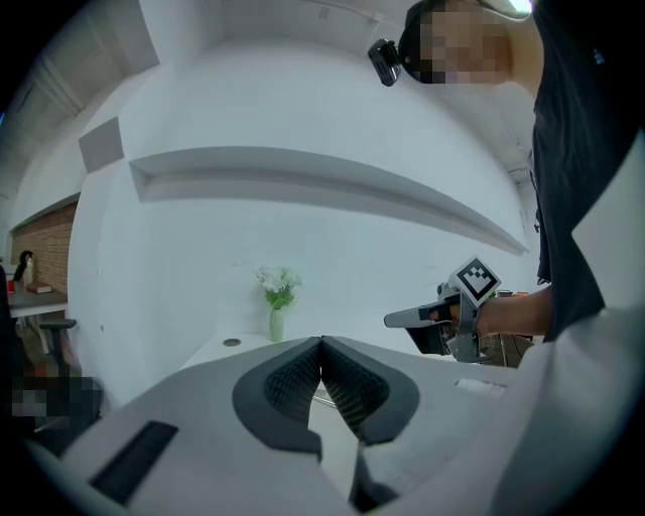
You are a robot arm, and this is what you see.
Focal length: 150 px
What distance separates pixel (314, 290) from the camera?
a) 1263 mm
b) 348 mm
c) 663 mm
c) 663 mm
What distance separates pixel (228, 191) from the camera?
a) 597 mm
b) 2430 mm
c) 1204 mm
a) 597 mm
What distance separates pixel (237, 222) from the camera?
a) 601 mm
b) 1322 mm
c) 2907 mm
a) 601 mm
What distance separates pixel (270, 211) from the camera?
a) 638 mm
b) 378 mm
a) 638 mm
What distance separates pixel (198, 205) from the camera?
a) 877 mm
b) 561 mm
b) 561 mm
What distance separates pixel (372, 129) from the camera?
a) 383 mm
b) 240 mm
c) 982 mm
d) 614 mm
d) 614 mm
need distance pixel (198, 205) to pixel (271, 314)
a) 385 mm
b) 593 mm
b) 593 mm
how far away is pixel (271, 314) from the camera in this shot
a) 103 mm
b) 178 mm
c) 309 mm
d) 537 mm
d) 537 mm
